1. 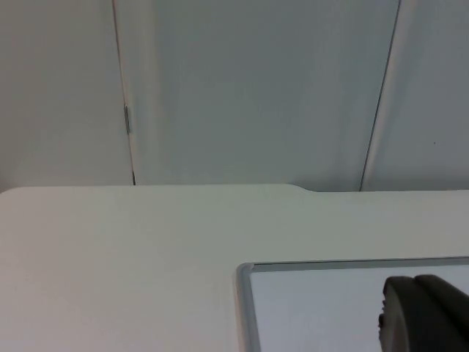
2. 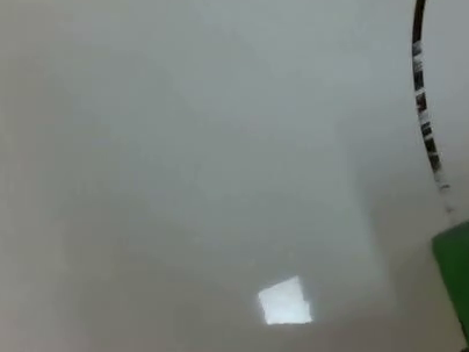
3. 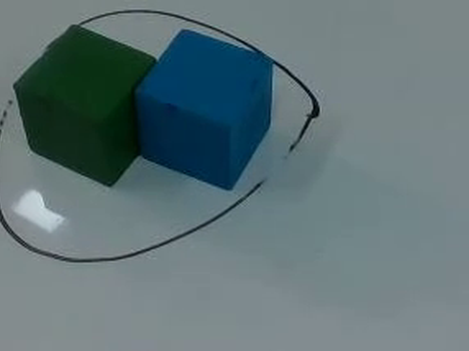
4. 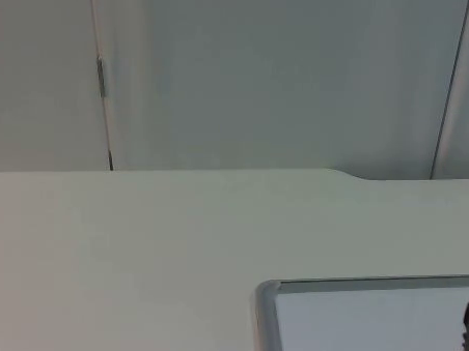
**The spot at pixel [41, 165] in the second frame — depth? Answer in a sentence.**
The spot at pixel [41, 165] in the second frame has a depth from the camera of 13.5 centimetres.

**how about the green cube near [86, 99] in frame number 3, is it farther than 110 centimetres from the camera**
No.

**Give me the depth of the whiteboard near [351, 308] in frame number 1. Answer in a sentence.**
The estimated depth of the whiteboard near [351, 308] in frame number 1 from the camera is 53.1 centimetres.

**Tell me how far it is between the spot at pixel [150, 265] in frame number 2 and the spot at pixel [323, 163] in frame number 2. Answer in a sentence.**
The real-world distance between the spot at pixel [150, 265] in frame number 2 and the spot at pixel [323, 163] in frame number 2 is approximately 4.1 centimetres.

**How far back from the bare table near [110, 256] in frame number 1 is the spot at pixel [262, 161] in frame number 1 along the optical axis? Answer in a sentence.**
The spot at pixel [262, 161] in frame number 1 is more remote from the camera than the bare table near [110, 256] in frame number 1 by 16.6 centimetres.

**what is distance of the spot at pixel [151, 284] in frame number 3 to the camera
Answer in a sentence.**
From where the picture was taken, the spot at pixel [151, 284] in frame number 3 is about 45.1 centimetres away.

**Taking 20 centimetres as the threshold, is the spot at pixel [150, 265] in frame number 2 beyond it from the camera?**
No.

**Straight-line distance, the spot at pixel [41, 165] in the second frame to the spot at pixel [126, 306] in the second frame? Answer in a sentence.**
The distance from the spot at pixel [41, 165] in the second frame to the spot at pixel [126, 306] in the second frame is 3.1 centimetres.

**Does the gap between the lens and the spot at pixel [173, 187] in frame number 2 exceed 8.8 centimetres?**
Yes.

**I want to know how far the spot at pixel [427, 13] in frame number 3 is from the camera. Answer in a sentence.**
The spot at pixel [427, 13] in frame number 3 lies at roughly 57.8 centimetres from the camera.

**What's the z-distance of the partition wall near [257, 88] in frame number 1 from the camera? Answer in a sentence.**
Measured from the camera, the partition wall near [257, 88] in frame number 1 is 69.5 centimetres away.

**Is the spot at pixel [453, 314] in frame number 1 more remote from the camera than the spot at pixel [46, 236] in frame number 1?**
No.

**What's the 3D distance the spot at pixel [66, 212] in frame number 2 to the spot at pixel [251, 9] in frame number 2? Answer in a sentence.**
The Euclidean distance from the spot at pixel [66, 212] in frame number 2 to the spot at pixel [251, 9] in frame number 2 measures 5.6 centimetres.

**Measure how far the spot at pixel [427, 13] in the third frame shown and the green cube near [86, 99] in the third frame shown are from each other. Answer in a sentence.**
The segment joining the spot at pixel [427, 13] in the third frame shown and the green cube near [86, 99] in the third frame shown has a length of 22.4 centimetres.

